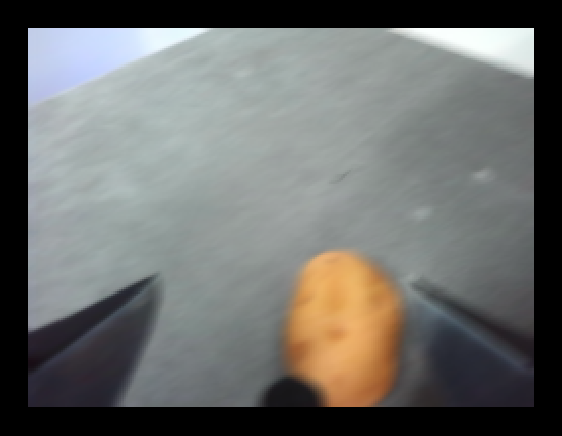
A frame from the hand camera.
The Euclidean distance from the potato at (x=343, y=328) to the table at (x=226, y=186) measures 0.181 metres.
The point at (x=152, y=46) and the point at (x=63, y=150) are 0.822 metres apart.
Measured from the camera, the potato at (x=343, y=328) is 0.181 metres away.
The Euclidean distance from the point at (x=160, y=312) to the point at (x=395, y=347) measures 0.154 metres.
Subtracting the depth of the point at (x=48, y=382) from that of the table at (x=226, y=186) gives 0.244 metres.
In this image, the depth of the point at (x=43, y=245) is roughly 0.288 metres.
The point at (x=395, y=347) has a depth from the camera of 0.189 metres.
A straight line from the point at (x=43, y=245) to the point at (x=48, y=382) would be 0.258 metres long.
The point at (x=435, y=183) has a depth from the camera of 0.308 metres.
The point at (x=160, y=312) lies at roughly 0.246 metres from the camera.
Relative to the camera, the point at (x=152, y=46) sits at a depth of 1.043 metres.
